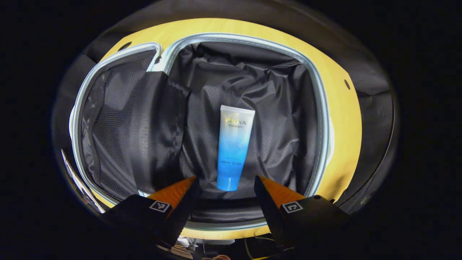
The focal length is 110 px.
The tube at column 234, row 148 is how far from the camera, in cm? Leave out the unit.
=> 14.4
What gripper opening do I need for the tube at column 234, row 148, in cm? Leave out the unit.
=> 3.9
